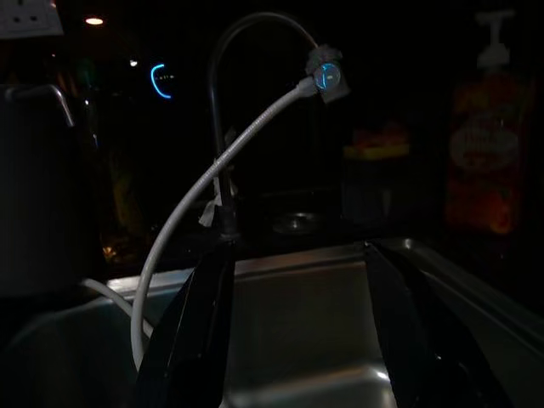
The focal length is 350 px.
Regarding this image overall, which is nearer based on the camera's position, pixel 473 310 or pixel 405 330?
pixel 405 330

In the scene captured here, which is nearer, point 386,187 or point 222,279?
point 222,279

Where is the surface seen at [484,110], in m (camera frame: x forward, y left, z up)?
(0.429, -0.262, 0.103)

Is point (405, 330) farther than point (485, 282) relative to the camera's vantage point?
No

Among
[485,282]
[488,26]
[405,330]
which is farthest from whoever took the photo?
[488,26]

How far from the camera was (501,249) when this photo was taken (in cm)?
41.4

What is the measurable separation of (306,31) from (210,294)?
38.0cm

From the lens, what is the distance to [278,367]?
0.475 m

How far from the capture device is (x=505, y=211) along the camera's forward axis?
435mm

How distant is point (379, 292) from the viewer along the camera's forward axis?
0.320 feet

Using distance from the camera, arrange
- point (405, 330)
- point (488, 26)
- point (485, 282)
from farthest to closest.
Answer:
point (488, 26)
point (485, 282)
point (405, 330)

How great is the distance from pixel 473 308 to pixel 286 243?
0.233m

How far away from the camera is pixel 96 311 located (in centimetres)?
42.4

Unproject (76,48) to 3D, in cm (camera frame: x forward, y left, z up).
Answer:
(47.2, 27.0, 20.0)

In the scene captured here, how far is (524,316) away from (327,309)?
22.6 cm

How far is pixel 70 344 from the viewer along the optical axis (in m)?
0.405

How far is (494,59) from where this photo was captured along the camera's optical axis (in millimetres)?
424

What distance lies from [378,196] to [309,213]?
0.109m

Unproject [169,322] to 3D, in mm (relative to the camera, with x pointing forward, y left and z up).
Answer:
(73, 22, -27)

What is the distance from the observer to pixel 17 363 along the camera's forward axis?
36.0cm

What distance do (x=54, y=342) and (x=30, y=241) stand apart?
0.120 m

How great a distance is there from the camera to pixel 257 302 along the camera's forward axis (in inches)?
17.68

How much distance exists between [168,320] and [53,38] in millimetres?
530
